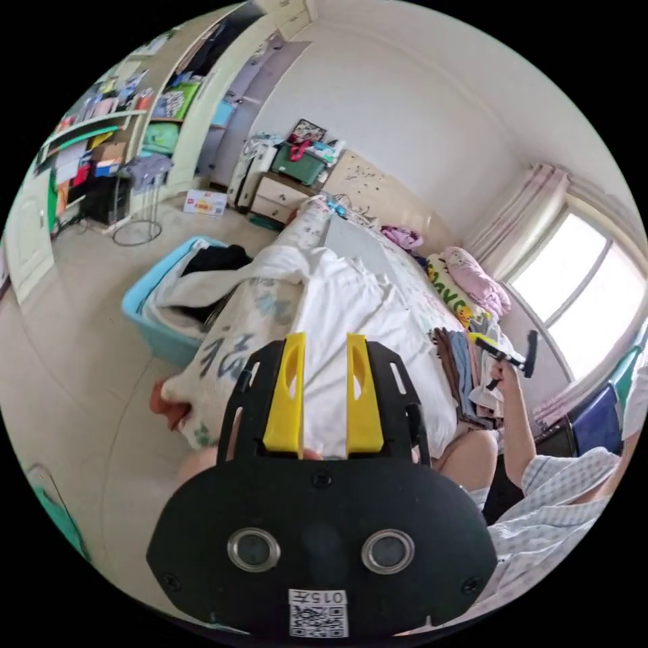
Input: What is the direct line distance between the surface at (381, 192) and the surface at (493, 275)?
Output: 1.63 meters
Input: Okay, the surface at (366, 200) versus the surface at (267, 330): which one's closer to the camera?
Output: the surface at (267, 330)
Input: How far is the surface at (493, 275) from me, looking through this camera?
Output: 1.60 meters
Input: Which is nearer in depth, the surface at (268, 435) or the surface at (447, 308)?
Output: the surface at (268, 435)
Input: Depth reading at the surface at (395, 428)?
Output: 0.06 meters
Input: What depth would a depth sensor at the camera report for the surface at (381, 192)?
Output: 1.86 meters
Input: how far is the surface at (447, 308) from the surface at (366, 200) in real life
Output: 1.56 meters
